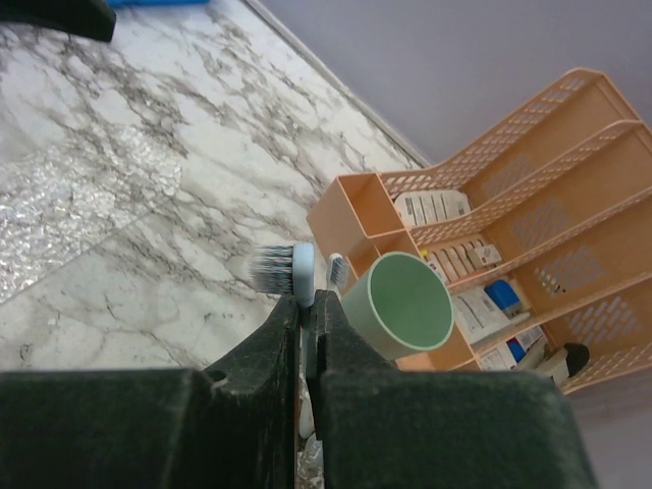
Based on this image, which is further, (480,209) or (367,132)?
(367,132)

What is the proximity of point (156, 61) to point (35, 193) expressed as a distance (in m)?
0.254

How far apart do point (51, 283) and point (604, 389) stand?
65.9 cm

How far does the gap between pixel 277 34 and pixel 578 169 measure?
1.734 feet

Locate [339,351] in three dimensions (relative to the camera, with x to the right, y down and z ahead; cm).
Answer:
(0.3, 2.3, 8.6)

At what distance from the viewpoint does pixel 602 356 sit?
0.542 metres

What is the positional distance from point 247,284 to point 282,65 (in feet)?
1.326

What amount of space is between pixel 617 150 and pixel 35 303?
25.80 inches

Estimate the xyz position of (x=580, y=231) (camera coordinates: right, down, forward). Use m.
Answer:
(0.335, -0.019, 0.527)

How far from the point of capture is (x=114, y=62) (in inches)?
19.70

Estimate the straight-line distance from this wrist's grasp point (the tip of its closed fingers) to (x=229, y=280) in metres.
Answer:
0.302

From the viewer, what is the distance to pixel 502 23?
551 millimetres

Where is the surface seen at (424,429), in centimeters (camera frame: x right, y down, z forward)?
(0.8, 1.4, 3.1)

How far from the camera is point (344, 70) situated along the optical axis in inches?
28.10

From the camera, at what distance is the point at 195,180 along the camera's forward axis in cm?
47.3

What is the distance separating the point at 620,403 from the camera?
19.51 inches

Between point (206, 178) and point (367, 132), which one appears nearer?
point (206, 178)

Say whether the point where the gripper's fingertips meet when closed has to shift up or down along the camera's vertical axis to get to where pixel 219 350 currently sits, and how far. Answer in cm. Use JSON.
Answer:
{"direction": "down", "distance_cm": 8.4}

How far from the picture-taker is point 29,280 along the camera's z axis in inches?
13.59

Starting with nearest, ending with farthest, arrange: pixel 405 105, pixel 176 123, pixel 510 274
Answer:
pixel 176 123
pixel 510 274
pixel 405 105

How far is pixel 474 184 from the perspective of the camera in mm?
662

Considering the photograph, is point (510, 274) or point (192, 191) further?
point (510, 274)

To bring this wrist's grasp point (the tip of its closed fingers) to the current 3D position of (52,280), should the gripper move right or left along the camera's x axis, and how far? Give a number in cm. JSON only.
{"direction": "left", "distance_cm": 23.9}

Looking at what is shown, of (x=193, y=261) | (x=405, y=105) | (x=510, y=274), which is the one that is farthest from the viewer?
(x=405, y=105)

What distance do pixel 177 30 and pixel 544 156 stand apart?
1.845 ft

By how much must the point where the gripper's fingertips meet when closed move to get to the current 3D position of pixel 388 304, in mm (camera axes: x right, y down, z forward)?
(67, 39, 248)

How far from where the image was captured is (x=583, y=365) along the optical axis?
530 mm
